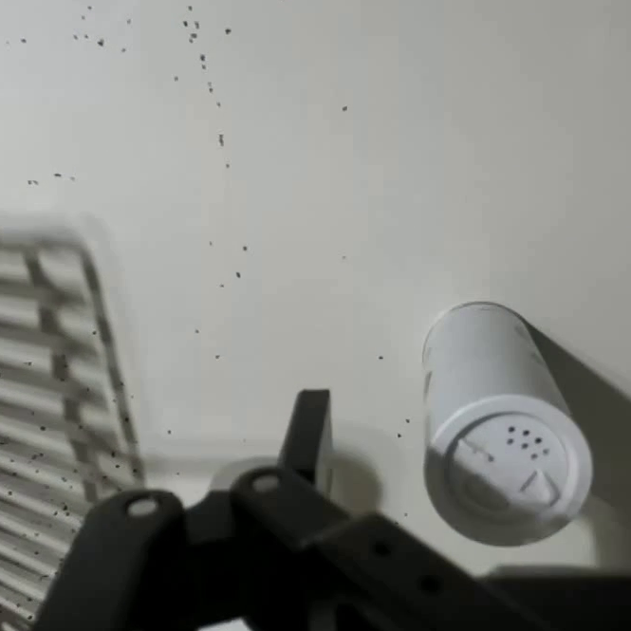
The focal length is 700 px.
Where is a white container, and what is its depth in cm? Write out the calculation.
Location: (508, 454)
Edge pixels: (427, 425), (574, 422)
Span in pixels = sqrt((574 - 427)^2 + (425 - 422)^2) = 147 px
True span ≈ 3.6 cm
Distance = focal length * true span / span in pixels = 700 * 3.6 / 147 = 17.1 cm
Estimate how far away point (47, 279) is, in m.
0.26
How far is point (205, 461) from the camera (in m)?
0.28
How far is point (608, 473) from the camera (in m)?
0.27
